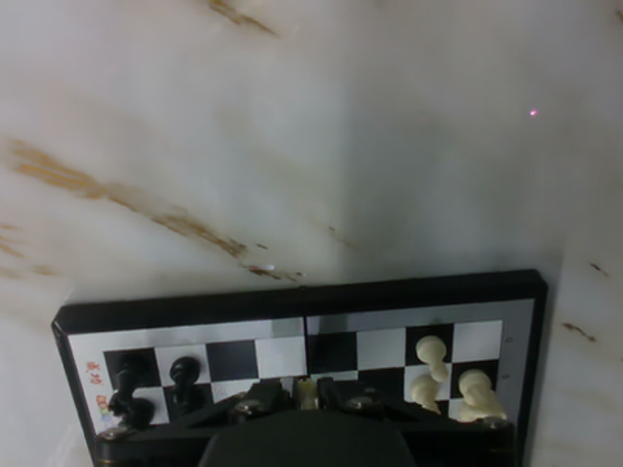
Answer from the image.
dist the spot at (410,228) to the spot at (79,420)?
Options: 3.7 inches | 1.8 inches | 7.4 inches
7.4 inches
Need the camera-distance difference: the spot at (79,420) minus the spot at (121,243).
Options: 2.4 inches | 1.7 inches | 1.1 inches
1.7 inches
checking depth order, the spot at (310,112) or the spot at (510,402) nearer the camera?
Options: the spot at (310,112) | the spot at (510,402)
the spot at (310,112)
